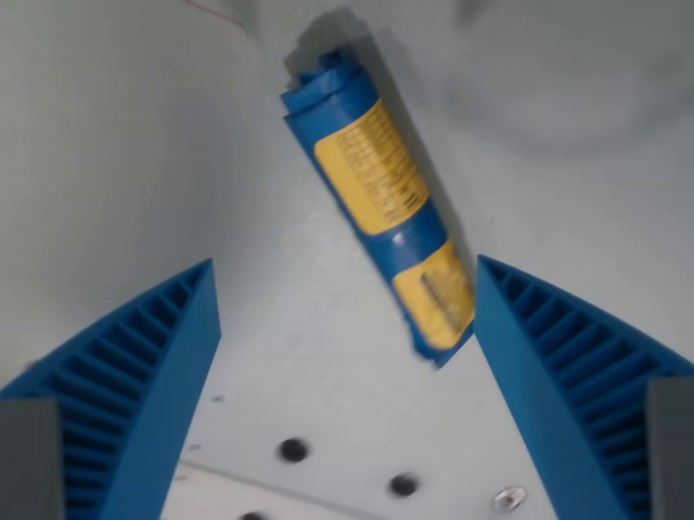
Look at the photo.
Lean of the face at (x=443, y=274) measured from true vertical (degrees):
70
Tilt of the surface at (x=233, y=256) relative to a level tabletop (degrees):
0
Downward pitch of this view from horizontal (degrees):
65
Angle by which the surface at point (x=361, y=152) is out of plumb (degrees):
84
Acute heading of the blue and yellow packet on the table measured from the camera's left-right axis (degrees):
62
